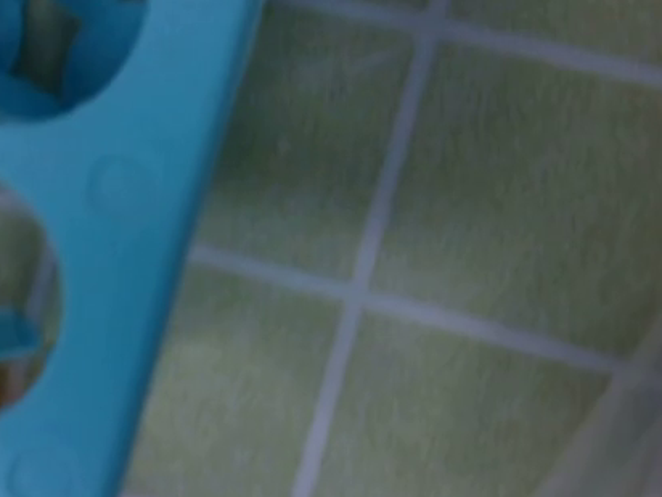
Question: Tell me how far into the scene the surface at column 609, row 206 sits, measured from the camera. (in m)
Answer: Close to 0.155 meters.

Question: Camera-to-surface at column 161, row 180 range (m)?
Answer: About 0.092 meters from the camera.

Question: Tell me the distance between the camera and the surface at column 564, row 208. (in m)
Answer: Depth: 0.155 meters.

